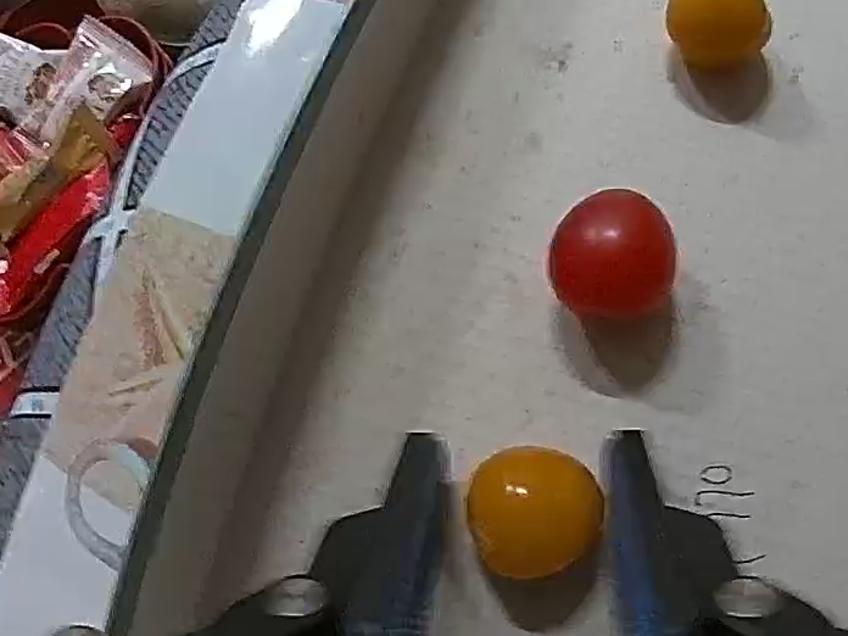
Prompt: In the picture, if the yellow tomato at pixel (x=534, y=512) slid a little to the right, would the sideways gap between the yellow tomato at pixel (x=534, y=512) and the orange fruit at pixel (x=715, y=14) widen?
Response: no

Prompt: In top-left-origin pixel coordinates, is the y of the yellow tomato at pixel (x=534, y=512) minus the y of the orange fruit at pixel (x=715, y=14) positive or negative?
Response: positive

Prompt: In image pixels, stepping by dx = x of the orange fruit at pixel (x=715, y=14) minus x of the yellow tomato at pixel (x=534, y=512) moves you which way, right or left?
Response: right

